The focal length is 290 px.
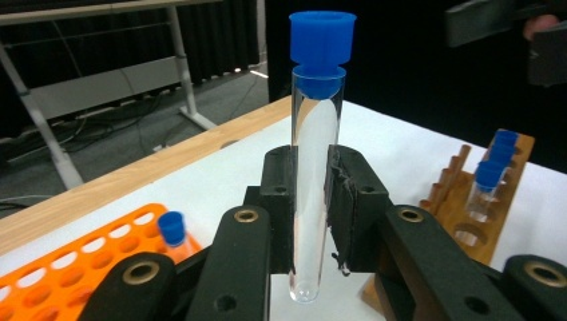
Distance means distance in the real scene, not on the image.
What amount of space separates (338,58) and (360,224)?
0.042 meters

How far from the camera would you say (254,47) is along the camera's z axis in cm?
259.5

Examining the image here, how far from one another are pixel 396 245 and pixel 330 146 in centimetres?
2.8

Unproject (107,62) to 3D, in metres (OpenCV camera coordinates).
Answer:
(-1.042, -0.586, 1.714)

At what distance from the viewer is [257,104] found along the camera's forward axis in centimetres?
205.3

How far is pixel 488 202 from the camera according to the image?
22.2 centimetres

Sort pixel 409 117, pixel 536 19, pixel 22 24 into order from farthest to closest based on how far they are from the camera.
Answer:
pixel 22 24 > pixel 409 117 > pixel 536 19

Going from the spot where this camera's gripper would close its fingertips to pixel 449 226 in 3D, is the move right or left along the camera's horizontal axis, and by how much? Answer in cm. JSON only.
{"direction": "right", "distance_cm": 11.5}

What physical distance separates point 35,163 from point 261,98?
1.385 meters

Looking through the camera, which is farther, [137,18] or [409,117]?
[137,18]

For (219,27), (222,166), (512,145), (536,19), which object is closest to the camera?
(536,19)

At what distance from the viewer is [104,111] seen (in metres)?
1.939

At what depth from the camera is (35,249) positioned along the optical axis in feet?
0.991

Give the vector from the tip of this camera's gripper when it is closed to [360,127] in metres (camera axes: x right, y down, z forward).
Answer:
(0.127, -0.065, 0.403)

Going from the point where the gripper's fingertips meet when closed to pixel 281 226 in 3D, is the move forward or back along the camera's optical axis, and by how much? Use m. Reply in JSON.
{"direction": "back", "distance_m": 0.033}

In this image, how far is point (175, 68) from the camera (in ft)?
5.610

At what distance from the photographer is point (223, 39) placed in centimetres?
233.3

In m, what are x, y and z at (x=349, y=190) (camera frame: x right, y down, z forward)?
(0.018, 0.008, 0.077)

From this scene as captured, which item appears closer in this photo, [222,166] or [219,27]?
[222,166]

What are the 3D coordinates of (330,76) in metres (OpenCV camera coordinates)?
(0.011, -0.019, 0.064)

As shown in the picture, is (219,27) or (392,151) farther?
(219,27)

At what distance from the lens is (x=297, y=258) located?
9.6cm

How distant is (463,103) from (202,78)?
1944 mm

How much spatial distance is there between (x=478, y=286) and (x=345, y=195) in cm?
3.6

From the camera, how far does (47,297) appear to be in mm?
216

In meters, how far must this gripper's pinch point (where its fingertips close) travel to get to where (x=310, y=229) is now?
0.028

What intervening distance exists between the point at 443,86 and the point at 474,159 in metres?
0.583
